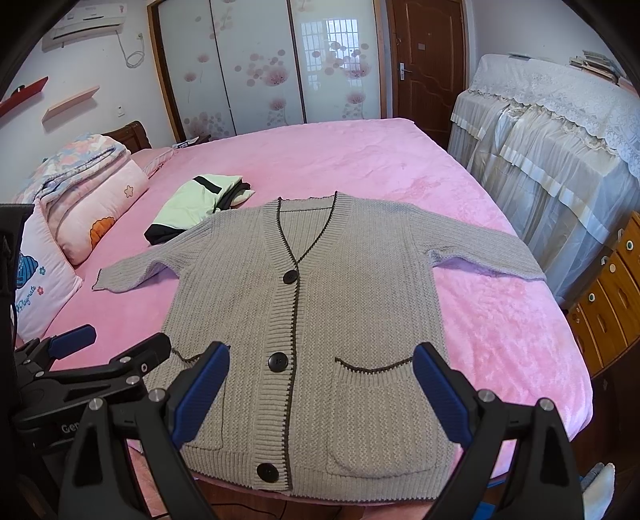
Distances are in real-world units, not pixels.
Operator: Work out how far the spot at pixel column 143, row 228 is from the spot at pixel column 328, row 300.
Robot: 74.0 cm
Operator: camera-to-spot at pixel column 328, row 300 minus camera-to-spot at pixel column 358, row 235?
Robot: -10.1 cm
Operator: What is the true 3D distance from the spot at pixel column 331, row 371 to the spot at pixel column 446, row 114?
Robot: 306.9 cm
